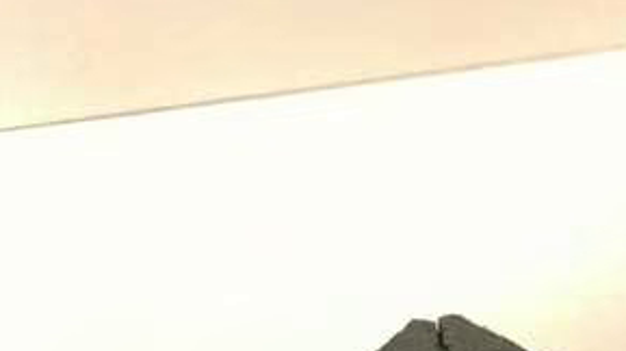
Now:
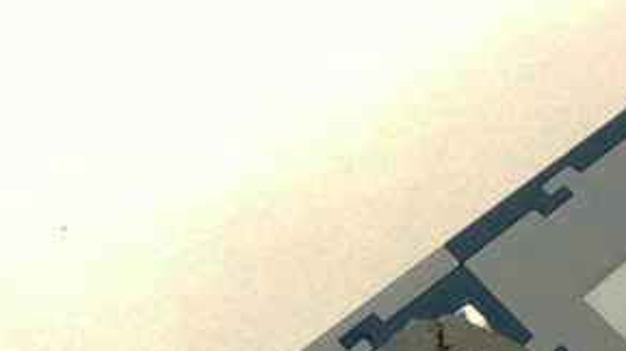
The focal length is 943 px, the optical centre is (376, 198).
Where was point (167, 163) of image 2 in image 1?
[334, 340]
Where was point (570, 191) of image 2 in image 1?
out of view
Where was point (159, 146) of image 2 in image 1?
[328, 324]
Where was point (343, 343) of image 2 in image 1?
out of view
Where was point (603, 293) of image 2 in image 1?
out of view
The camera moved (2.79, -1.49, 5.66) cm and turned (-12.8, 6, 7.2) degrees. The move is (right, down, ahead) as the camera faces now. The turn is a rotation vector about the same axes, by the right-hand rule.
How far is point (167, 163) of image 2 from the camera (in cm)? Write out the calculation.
Match in image 1: (334, 340)
Lens distortion: small
Corrected for the turn = (334, 340) rotated by (12.8, -6, -7.2) degrees = (240, 139)
Shift in x = 240 - 167 = 73 px
Pixels from centre = 240 - 376 = -136 px
Depth = (focal length · move right - pixels from centre · move ahead) / shift = (943 · 2.79 - (-136) · 5.66) / 73 = (2630.97 - (-769.76)) / 73 = 3400.73 / 73 = 46.6 cm
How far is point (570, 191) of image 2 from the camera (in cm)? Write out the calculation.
Match in image 1: out of view, so can't triangulate
Depth ≈ 36.0 cm
